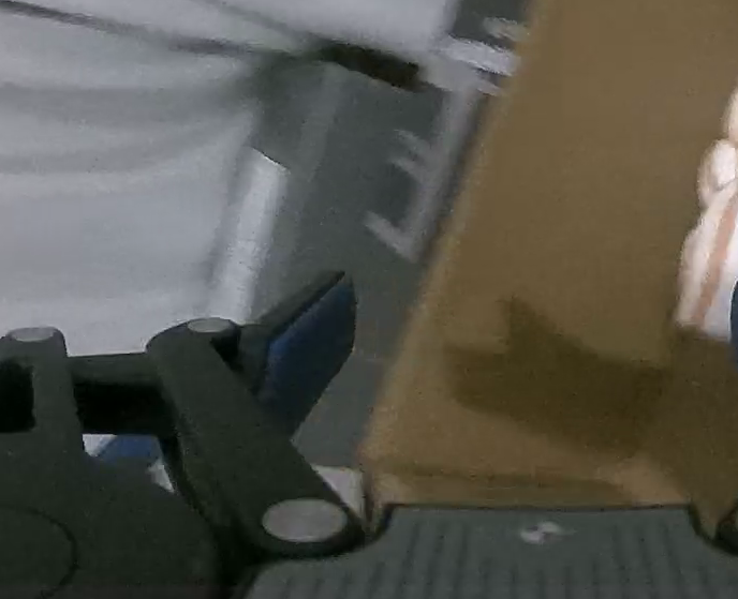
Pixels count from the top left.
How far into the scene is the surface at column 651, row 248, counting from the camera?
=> 296 mm
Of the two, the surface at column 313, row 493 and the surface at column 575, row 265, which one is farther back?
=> The surface at column 575, row 265
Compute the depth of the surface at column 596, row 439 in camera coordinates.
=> 315 mm
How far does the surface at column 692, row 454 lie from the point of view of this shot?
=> 297 mm
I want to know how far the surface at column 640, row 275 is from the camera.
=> 298 mm
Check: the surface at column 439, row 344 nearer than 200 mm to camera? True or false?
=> False
